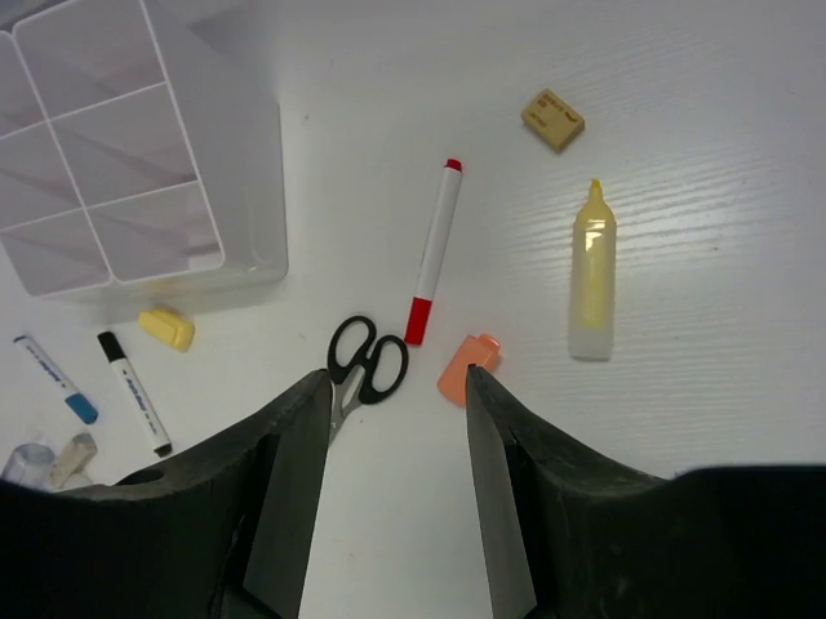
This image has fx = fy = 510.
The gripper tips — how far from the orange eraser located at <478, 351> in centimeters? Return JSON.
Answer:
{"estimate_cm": 16.8}
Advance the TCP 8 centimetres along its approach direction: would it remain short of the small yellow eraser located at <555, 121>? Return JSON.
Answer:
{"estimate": true}
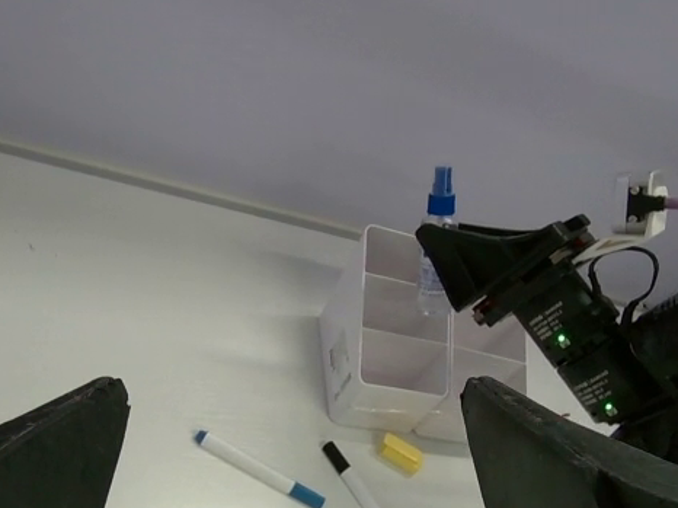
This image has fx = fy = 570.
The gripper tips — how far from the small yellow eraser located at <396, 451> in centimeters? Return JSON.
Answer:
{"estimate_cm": 41.4}
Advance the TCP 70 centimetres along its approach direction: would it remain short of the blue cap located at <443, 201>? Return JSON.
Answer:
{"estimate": false}
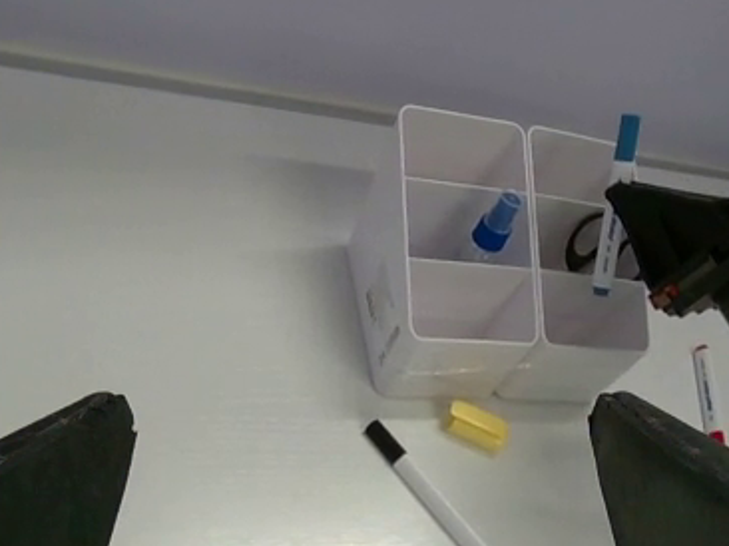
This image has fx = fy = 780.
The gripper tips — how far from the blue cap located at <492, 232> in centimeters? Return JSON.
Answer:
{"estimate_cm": 37.1}
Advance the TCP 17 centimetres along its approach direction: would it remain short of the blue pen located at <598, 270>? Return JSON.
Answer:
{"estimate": true}
